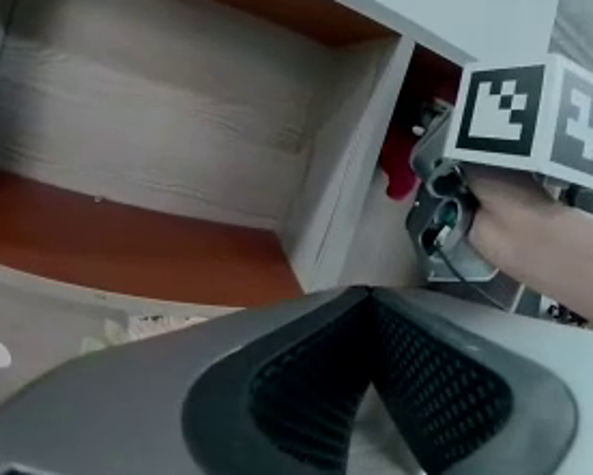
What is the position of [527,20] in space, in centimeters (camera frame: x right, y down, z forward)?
(33.6, -30.6, 32.1)

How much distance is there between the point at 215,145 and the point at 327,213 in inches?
5.30

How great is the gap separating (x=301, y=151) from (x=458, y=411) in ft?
0.901

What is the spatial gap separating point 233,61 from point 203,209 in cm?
14.5

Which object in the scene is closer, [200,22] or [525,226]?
[525,226]

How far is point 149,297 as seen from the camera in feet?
0.696

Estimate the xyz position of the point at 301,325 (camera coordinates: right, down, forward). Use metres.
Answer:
(0.001, 0.024, 0.094)

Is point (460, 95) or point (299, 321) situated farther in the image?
point (460, 95)

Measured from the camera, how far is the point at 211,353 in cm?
8.3

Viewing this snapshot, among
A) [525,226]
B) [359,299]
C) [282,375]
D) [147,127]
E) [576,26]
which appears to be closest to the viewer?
[282,375]

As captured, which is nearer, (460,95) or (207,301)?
(460,95)

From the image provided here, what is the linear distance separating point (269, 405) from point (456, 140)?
16.7cm

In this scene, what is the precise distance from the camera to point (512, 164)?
0.453 feet

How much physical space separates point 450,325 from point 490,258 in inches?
5.83

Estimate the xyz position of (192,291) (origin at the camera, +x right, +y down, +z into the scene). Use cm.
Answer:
(-7.0, 3.7, 23.2)

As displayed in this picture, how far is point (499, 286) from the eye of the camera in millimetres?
344

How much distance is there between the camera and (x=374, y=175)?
36.6 centimetres

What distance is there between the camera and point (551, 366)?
2.32 inches

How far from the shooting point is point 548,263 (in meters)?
0.163

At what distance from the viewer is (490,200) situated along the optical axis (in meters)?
0.182

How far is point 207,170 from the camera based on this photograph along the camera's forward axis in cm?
31.3

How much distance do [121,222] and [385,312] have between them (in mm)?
249

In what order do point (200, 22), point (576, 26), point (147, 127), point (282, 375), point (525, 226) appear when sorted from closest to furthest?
point (282, 375)
point (525, 226)
point (200, 22)
point (147, 127)
point (576, 26)
